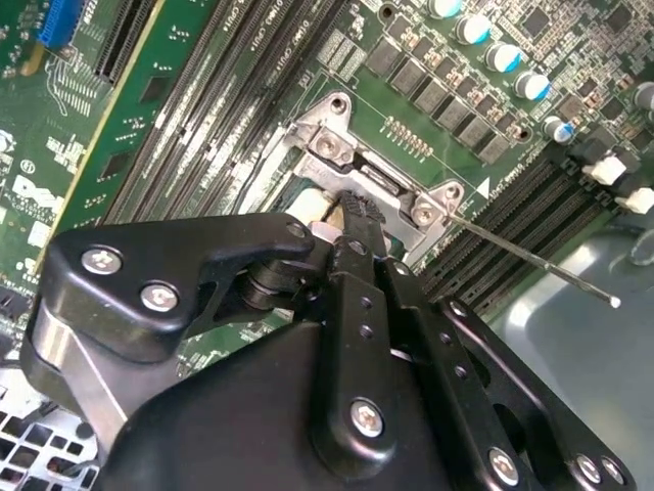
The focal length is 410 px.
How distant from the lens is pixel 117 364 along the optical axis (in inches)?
2.56

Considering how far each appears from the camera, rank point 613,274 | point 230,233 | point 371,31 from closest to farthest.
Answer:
point 230,233 < point 371,31 < point 613,274

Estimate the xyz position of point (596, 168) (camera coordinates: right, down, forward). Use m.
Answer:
(0.094, -0.026, 0.139)

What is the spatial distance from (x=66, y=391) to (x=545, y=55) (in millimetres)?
163

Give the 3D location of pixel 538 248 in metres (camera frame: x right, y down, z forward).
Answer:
(0.090, 0.002, 0.170)

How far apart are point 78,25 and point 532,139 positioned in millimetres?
161

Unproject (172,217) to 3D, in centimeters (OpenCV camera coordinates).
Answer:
(-6.1, -1.0, 16.1)

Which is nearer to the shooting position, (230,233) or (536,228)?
(230,233)

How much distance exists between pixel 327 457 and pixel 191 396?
0.86 inches

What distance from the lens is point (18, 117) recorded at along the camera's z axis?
14.4 centimetres

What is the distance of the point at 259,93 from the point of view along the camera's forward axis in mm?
139

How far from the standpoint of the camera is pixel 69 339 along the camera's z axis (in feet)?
0.217

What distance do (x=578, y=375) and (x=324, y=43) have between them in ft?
0.490

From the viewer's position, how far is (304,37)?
130 mm

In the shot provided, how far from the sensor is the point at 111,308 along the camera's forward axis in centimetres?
6.3

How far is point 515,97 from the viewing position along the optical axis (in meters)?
0.141

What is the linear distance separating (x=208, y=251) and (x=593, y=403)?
0.461 ft

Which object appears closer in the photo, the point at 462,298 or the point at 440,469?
the point at 440,469

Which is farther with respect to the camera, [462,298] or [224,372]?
[462,298]

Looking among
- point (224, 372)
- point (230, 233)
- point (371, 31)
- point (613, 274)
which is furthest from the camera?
point (613, 274)

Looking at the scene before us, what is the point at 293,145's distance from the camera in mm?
148

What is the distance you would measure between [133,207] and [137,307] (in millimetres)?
107

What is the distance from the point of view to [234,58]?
5.25 inches
